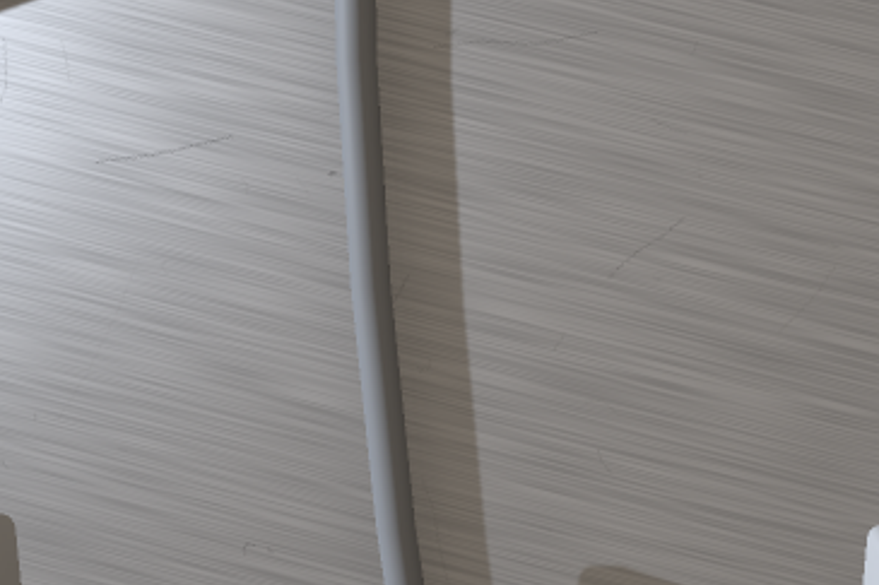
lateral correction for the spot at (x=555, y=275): Right.
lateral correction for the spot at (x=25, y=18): Left.
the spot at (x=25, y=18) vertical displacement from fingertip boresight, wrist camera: 7.1cm up.
